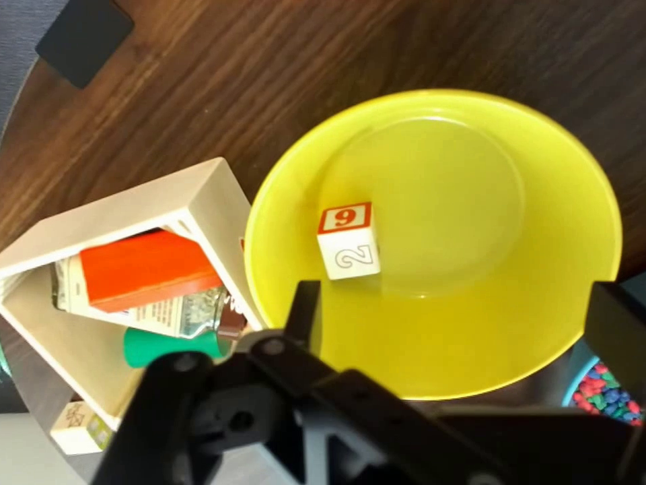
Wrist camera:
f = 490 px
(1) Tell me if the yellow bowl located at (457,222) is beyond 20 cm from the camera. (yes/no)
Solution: Yes
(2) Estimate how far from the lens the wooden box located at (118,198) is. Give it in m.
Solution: 0.294 m
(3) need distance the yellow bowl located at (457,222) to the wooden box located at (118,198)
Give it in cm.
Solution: 19.7 cm
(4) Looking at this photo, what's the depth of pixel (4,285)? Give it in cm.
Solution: 27.4 cm
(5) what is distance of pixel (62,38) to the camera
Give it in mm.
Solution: 259 mm
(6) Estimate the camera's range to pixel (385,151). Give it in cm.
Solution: 26.6 cm
